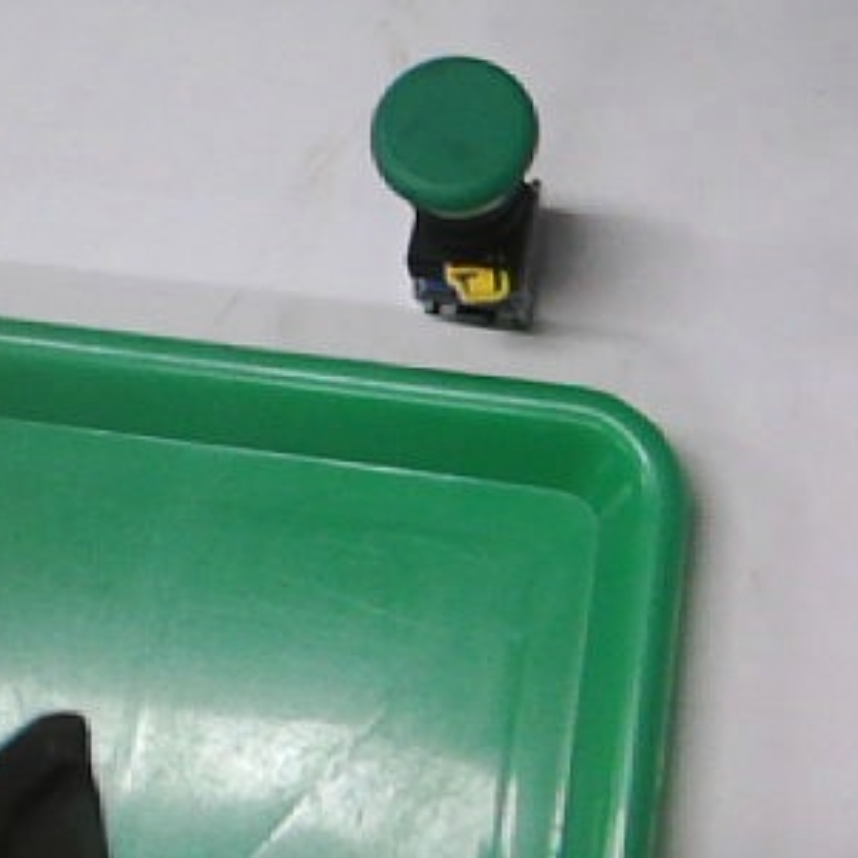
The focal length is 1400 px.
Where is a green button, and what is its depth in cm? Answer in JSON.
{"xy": [457, 121], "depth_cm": 31.6}
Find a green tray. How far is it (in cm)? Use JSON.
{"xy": [349, 608], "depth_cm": 35.8}
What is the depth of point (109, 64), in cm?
41.9
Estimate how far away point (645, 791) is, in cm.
31.4
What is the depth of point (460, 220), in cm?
32.3
